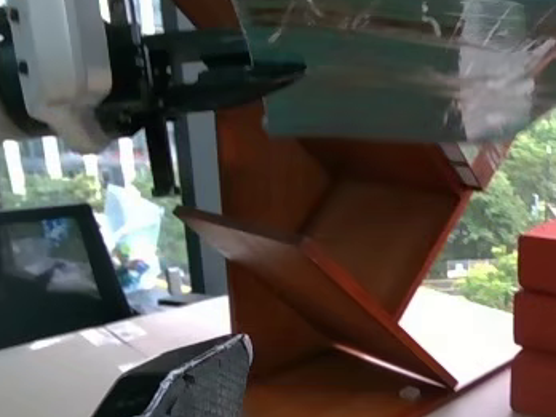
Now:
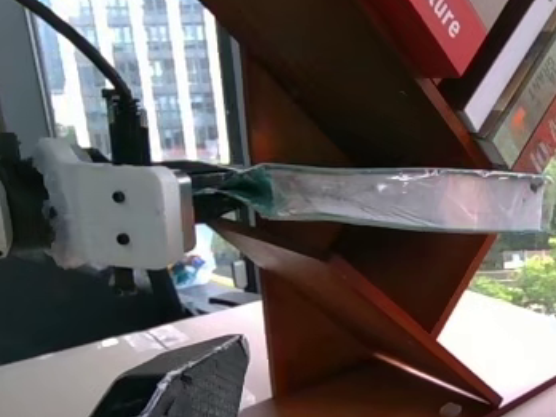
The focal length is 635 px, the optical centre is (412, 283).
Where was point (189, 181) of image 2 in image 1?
moved
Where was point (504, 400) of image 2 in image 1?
[459, 383]
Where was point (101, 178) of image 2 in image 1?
moved
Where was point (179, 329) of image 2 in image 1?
[138, 326]
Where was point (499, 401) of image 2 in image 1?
[454, 385]
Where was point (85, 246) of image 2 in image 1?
moved
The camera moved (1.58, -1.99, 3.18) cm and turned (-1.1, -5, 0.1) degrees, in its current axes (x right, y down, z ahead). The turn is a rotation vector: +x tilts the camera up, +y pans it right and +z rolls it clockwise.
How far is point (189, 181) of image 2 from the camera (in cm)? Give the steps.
Match in image 1: it moved, so can't triangulate
Depth ≈ 32.3 cm
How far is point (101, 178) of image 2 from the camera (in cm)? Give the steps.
Match in image 1: it moved, so can't triangulate
Depth ≈ 29.9 cm
